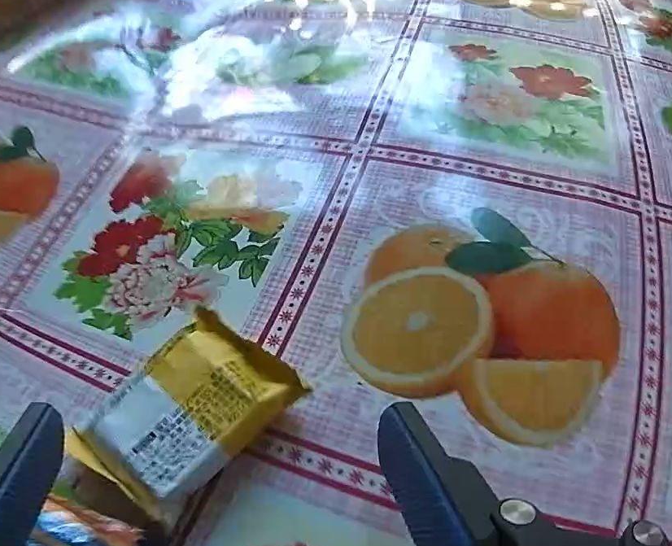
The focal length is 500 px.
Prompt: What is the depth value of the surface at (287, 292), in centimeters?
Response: Around 16.8 cm

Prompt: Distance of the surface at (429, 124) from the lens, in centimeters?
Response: Around 20.9 cm

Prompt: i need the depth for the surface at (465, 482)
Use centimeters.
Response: Around 8.8 cm

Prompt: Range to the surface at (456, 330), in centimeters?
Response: Around 15.2 cm

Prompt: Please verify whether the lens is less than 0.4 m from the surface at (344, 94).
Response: Yes

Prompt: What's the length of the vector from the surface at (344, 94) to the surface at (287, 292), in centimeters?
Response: Around 11.1 cm

